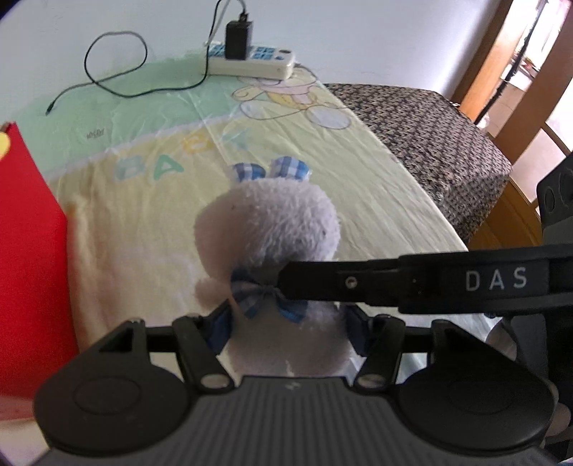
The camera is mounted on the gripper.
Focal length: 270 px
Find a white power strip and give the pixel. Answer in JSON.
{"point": [251, 65]}

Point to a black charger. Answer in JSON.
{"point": [238, 39]}

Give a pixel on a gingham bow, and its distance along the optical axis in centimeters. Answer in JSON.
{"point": [247, 291], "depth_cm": 10}

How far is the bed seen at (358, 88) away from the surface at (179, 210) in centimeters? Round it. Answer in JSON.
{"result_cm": null}

